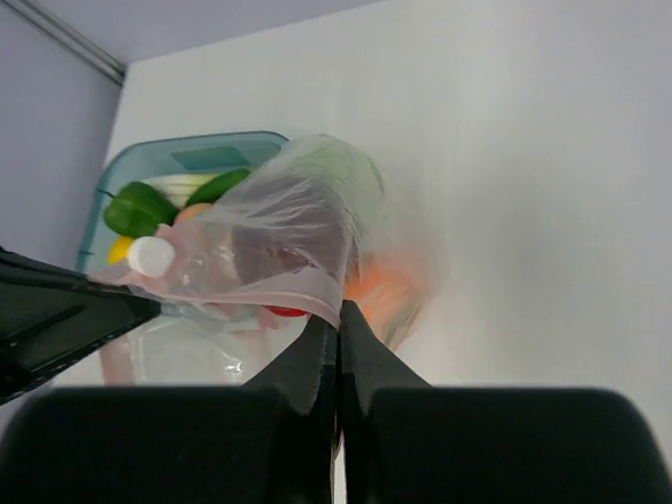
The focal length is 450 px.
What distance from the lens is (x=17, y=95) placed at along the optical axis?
0.725 m

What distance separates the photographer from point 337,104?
2.118 feet

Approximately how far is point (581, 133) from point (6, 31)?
85.5 centimetres

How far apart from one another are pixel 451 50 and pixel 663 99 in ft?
0.838

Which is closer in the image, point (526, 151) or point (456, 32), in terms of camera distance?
point (526, 151)

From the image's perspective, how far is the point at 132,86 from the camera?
0.855m

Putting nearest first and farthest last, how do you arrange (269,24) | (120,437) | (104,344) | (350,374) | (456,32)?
(120,437) → (350,374) → (104,344) → (456,32) → (269,24)

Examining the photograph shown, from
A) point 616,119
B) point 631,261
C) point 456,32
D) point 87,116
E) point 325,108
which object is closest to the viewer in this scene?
point 631,261

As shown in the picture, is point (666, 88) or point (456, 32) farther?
point (456, 32)

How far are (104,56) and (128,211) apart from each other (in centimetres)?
41.1

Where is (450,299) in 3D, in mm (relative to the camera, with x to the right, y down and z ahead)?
(131, 54, 510)

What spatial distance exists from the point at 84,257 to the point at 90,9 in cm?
42.0

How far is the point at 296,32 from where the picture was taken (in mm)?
714

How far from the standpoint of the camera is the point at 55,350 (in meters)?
0.215

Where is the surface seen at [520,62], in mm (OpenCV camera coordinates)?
(230, -236, 548)

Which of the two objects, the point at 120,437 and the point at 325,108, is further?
the point at 325,108

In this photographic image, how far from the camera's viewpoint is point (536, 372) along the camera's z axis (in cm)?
45.4

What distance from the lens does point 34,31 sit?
0.748 metres

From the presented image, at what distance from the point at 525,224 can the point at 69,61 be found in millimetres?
819

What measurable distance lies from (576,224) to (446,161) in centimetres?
16.8

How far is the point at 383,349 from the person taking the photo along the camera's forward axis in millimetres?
100

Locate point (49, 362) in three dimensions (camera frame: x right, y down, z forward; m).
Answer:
(-0.137, 0.053, 0.214)

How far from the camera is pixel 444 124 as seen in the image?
1.866ft
